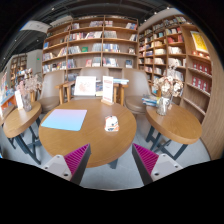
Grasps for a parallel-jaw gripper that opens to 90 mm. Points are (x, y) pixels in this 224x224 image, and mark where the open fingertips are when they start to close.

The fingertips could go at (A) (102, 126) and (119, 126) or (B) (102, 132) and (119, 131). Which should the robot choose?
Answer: A

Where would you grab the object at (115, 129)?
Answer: [[103, 123], [118, 124]]

